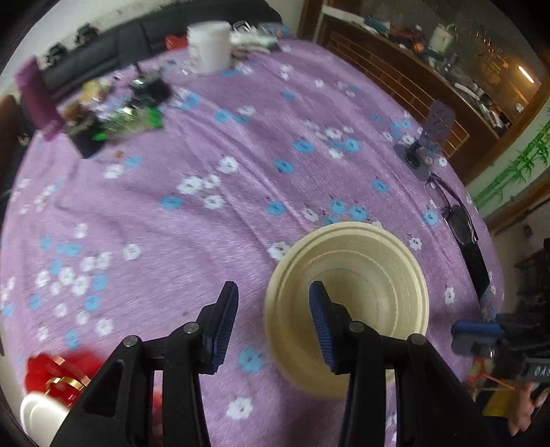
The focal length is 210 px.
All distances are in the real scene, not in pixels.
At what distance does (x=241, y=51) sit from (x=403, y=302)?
0.565m

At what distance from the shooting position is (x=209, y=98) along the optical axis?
0.941 feet

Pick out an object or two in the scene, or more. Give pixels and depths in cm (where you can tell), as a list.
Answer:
- wooden cabinet (430, 79)
- purple flowered tablecloth (206, 213): 20.9 cm
- white cup (210, 46)
- purple phone stand (433, 138): 23.9 cm

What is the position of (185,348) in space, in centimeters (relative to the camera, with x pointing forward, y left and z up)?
(6.3, 3.2, -4.3)

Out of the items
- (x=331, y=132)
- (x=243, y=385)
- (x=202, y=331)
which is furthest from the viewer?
(x=331, y=132)

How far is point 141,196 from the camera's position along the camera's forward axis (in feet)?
0.673

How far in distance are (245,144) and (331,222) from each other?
14.2 cm

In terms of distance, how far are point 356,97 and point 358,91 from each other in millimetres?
32

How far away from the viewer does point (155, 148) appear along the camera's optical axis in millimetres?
234

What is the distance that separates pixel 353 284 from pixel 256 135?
0.705 feet

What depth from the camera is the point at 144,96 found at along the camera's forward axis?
9.57 inches

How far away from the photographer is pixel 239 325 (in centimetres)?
17.2

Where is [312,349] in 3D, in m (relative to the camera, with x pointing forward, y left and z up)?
(0.153, -0.032, -0.097)

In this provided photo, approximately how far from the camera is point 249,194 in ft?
0.738

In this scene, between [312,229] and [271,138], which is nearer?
[312,229]

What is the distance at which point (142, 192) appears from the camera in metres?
0.207

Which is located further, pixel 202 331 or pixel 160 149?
pixel 160 149

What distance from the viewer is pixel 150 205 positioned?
0.666 feet
